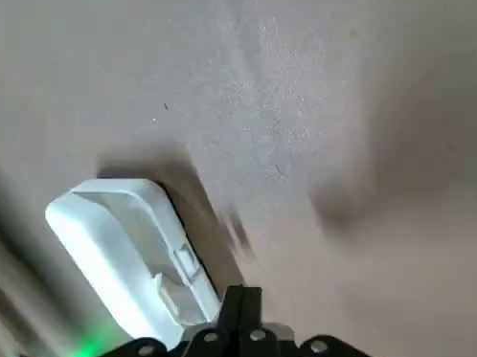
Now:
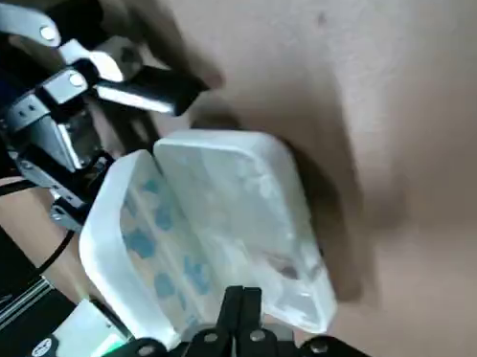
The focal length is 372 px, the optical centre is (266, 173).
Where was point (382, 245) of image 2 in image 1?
[235, 252]
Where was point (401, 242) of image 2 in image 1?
[245, 247]
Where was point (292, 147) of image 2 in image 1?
[162, 185]
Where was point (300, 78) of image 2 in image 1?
[160, 142]
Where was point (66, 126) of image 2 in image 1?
moved
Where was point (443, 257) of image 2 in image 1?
[269, 254]
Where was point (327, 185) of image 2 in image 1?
[192, 212]
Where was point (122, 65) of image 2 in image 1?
moved
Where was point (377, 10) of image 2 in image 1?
[191, 103]
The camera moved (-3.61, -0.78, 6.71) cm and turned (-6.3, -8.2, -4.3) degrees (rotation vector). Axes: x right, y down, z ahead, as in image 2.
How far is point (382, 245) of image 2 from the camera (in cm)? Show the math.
In image 1: (235, 252)
Lens distortion: small
Corrected for the turn = (235, 252) rotated by (6.3, 8.2, 4.3) degrees = (284, 209)
Disparity in x = 284 - 382 = -98 px
Pixels from centre = 284 - 266 = 18 px
Depth = (focal length * move right - pixels from centre * move ahead) / disparity = (372 * (-3.61) - 18 * 6.71) / (-98) = (-1342.92 - 120.78) / (-98) = -1463.7 / (-98) = 14.9 cm
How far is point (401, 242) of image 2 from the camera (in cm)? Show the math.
In image 1: (245, 247)
Lens distortion: small
Corrected for the turn = (245, 247) rotated by (6.3, 8.2, 4.3) degrees = (294, 205)
Disparity in x = 294 - 401 = -107 px
Pixels from centre = 294 - 266 = 28 px
Depth = (focal length * move right - pixels from centre * move ahead) / disparity = (372 * (-3.61) - 28 * 6.71) / (-107) = (-1342.92 - 187.88) / (-107) = -1530.8 / (-107) = 14.3 cm
